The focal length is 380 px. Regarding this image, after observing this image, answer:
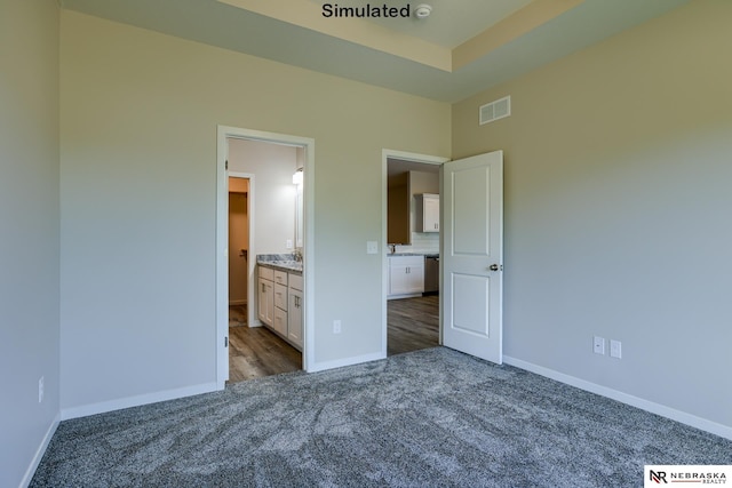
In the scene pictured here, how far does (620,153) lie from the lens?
2754 millimetres

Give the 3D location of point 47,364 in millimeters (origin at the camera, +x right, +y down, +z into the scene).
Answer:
(-1821, 687, 2154)

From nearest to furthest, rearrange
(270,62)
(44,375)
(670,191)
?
(44,375), (670,191), (270,62)

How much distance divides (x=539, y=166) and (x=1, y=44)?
3.49 meters

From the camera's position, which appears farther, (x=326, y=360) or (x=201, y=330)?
(x=326, y=360)

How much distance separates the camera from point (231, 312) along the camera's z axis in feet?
19.9

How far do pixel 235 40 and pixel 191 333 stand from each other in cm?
224

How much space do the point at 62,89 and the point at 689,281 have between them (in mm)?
4227

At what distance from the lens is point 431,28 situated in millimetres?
2986

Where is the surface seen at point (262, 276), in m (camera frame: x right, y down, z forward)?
(-1.36, 0.42, 4.93)

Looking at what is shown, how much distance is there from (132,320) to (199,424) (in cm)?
89

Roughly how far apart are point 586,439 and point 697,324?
1035 mm

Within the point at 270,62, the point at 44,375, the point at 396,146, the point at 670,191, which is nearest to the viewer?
the point at 44,375

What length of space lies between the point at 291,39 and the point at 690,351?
3.47 metres

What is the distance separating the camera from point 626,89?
2.72 meters

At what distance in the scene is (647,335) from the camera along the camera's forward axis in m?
2.60

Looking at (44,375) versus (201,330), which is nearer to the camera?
(44,375)

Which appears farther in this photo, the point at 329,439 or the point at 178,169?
the point at 178,169

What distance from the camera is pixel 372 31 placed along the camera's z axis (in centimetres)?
293

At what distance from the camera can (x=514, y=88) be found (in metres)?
3.50

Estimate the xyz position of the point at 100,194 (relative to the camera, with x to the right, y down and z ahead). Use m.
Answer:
(-1.80, -0.33, 2.55)

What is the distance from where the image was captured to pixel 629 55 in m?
2.69

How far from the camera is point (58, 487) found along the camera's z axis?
1777mm
